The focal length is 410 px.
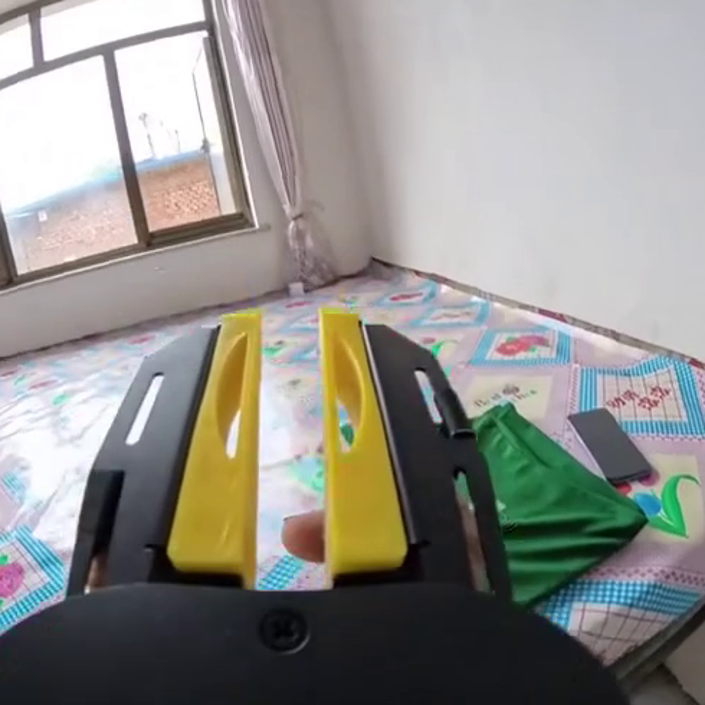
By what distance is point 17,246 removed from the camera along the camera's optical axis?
6.196 feet

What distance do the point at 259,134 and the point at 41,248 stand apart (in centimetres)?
151.7

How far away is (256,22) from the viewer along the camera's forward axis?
163.6cm

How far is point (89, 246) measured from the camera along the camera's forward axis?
2.07 metres

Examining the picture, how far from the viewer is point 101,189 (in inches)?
77.97

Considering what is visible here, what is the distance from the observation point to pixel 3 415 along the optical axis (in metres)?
1.11

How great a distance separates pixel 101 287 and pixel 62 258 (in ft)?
1.33

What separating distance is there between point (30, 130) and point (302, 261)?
6.206 feet

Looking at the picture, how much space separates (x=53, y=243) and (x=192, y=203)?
0.91 meters

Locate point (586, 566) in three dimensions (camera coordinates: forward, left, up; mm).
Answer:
(423, -292, -262)

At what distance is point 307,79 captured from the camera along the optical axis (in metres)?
1.92

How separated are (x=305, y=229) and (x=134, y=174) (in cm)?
109.8

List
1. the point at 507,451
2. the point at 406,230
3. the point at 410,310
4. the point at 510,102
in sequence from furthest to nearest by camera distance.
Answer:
the point at 406,230 → the point at 410,310 → the point at 510,102 → the point at 507,451

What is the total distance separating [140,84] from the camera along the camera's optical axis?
1856 millimetres

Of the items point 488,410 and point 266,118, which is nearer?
point 488,410

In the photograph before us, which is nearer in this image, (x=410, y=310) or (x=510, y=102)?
(x=510, y=102)

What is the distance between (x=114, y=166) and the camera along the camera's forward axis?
1964 millimetres

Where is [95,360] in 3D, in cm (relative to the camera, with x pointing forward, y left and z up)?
(159.0, 114.6, -5.2)

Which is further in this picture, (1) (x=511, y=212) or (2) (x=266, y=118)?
(2) (x=266, y=118)

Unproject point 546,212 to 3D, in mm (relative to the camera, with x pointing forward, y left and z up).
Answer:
(1036, -551, 377)

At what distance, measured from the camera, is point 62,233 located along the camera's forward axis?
1977 mm

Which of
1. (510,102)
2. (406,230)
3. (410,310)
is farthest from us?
(406,230)

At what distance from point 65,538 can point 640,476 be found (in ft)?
3.17
